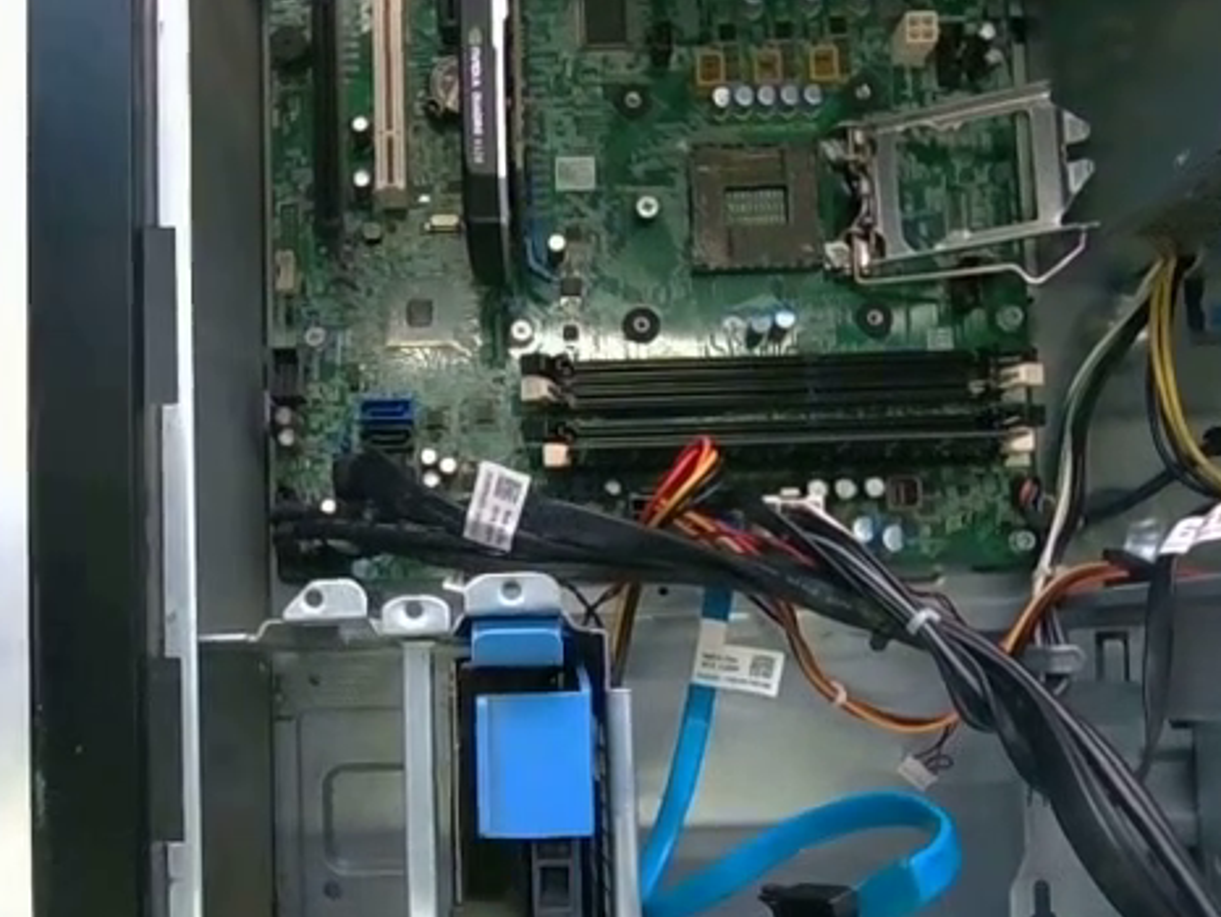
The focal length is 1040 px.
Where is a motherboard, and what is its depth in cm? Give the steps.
Location: (606, 216)
Endpoints: (271, 271), (1031, 271)
Size in pixels = 1031 - 271 = 760 px
True size: about 23.8 cm
Depth = focal length * true size / size in pixels = 1040 * 23.8 / 760 = 32.6 cm
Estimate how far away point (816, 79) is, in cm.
33.2
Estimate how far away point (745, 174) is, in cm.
33.6
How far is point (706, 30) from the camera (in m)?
0.339
